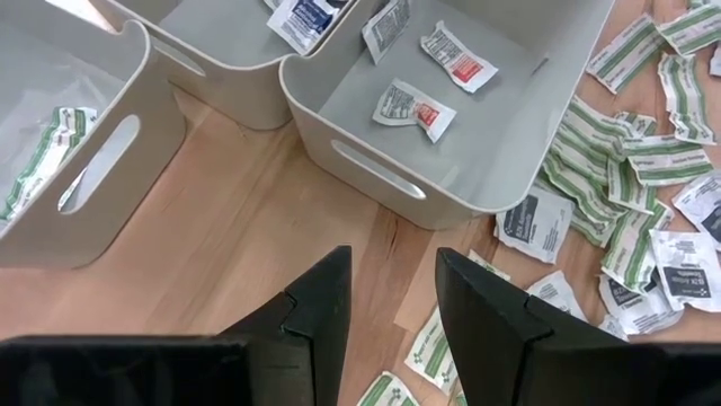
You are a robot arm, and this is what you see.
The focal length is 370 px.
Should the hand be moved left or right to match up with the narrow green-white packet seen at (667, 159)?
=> Right
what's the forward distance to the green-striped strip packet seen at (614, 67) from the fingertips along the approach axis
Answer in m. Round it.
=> Approximately 0.23 meters
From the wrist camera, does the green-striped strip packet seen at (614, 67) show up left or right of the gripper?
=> Right
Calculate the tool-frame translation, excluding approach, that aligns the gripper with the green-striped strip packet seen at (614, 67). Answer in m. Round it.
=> 0.20 meters right, 0.06 meters up
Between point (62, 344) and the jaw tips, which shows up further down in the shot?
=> Point (62, 344)
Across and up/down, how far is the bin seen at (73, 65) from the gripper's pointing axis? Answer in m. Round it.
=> 0.21 meters left, 0.06 meters up
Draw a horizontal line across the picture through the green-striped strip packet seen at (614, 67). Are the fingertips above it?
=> No
